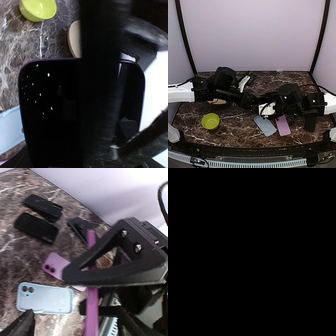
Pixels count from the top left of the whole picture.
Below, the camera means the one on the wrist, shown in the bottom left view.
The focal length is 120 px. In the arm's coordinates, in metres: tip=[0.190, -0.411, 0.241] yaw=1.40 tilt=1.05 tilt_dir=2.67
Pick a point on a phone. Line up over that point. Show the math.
Phone: pixel (90, 308)
Going straight down, the gripper lands at: (35, 317)
Gap right in the image ≈ 0.011 m
Gap up in the image ≈ 0.006 m
Image right, in the arm's axes = (cos(yaw), sin(yaw)) = (cos(1.40), sin(1.40)) = (0.170, 0.985)
Image up, in the arm's axes = (-sin(yaw), cos(yaw)) = (-0.985, 0.170)
Move = gap right × image right + gap up × image up = 0.011 × (0.170, 0.985) + 0.006 × (-0.985, 0.170) = (-0.004, 0.012) m
New position = tip + move = (0.190, -0.411) + (-0.004, 0.012) = (0.186, -0.399) m
Distance to move = √((-0.004)² + 0.012²) = 0.013 m
Lined up before the move (within 0.02 m)? 0.013 < 0.02, so yes
